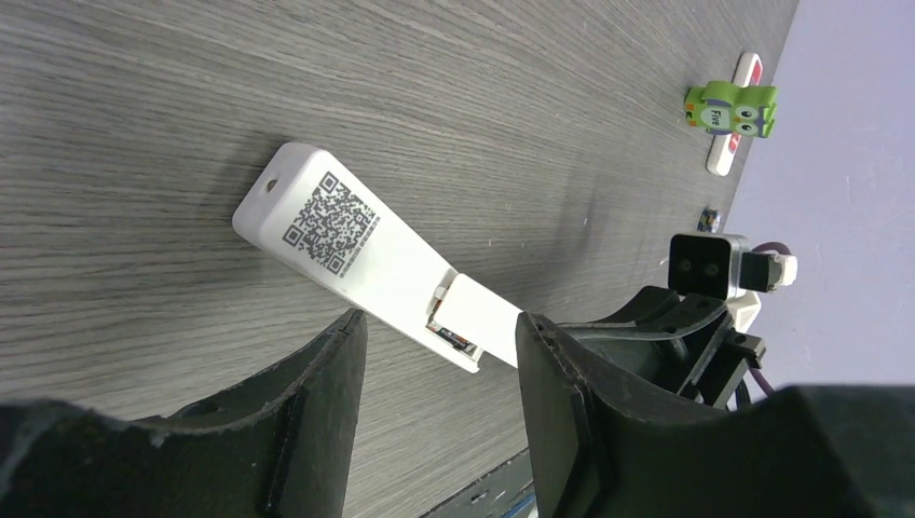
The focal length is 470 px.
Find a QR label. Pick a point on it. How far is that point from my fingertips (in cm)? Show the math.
Where the fingertips would meet: at (447, 318), depth ≈ 14.9 cm
QR label: at (328, 232), depth ≈ 14.9 cm
Ahead = object depth - fingertip depth = 14.9 - 14.9 = 0.0 cm
Right of the fingertips ≈ -3.8 cm
Down from the fingertips ≈ -2.7 cm
Straight-line distance = √(ahead² + right² + down²) = √(0.0² + (-3.8)² + (-2.7)²) = 4.7 cm
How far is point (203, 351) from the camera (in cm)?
15.1
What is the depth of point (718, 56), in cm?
46.1
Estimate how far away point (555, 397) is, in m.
0.094
